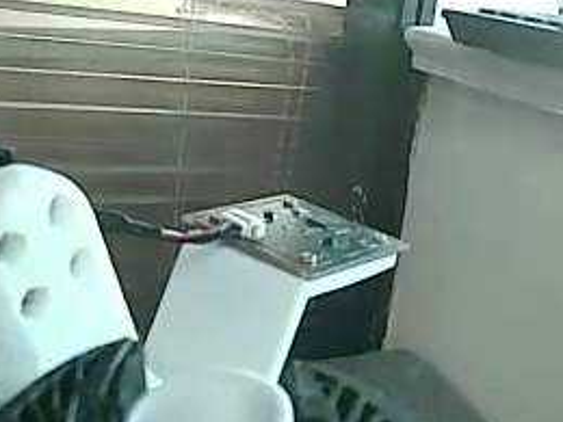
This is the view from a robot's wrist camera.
**Question:** Depth comparison between the point at [232, 401] and the point at [451, 221]: which is farther?
**Answer:** Of the point at [232, 401] and the point at [451, 221], the more distant from the viewpoint is the point at [451, 221].

**Question:** What distance separates the point at [449, 9] from the camera, in centimetres?
**Answer:** The estimated depth of the point at [449, 9] from the camera is 66.3 cm.

**Question:** The point at [1, 243] is how far from the camera, in centimetres?
**Answer:** The z-distance from the camera to the point at [1, 243] is 15.0 cm.

**Question:** Measure how far the point at [1, 243] and the point at [451, 252] are from each other. Give it in centimetres.
**Answer:** Measured point to point, the point at [1, 243] and the point at [451, 252] are 63.6 cm apart.

